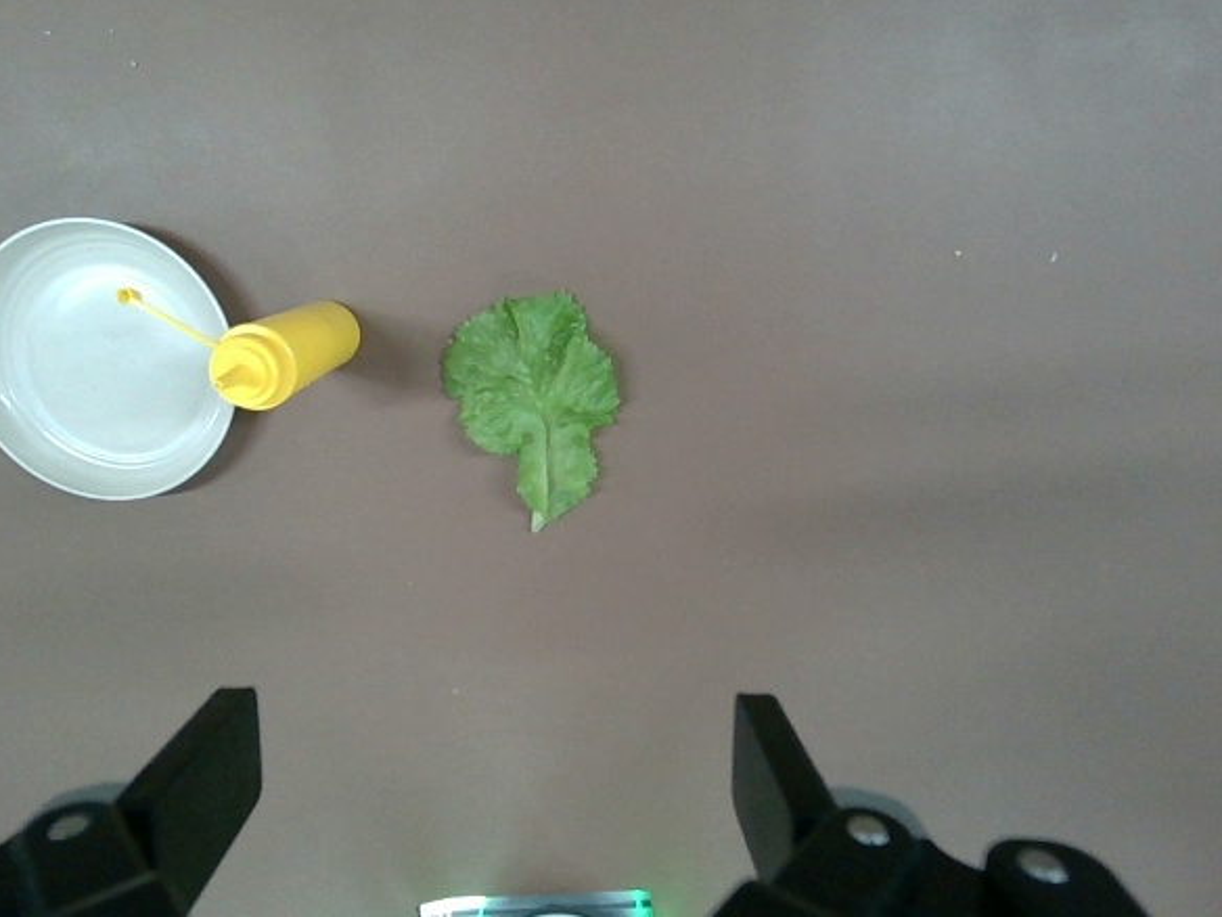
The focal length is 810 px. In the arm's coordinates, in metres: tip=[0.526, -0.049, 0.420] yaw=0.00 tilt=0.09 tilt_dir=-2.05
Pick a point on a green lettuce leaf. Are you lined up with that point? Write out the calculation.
Green lettuce leaf: pixel (526, 373)
Where the gripper would land: (560, 389)
Gap right in the image ~ -0.024 m
Gap up in the image ~ 0.011 m
Image right, in the arm's axes = (cos(yaw), sin(yaw)) = (cos(0.00), sin(0.00)) = (1.000, 0.000)
Image up, in the arm's axes = (-sin(yaw), cos(yaw)) = (0.000, 1.000)
Move = gap right * image right + gap up * image up = -0.024 * (1.000, 0.000) + 0.011 * (0.000, 1.000) = (-0.024, 0.011) m
New position = tip + move = (0.526, -0.049) + (-0.024, 0.011) = (0.502, -0.038) m
Distance to move = sqrt((-0.024)**2 + 0.011**2) = 0.026 m
Lined up (within 0.02 m)? 0.026 >= 0.02, so no
